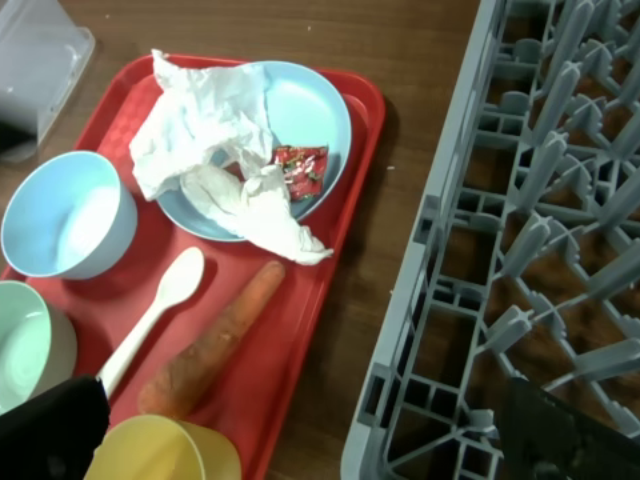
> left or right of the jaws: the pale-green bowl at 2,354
left
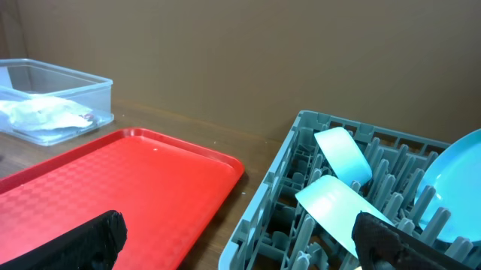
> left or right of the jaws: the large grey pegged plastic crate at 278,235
right
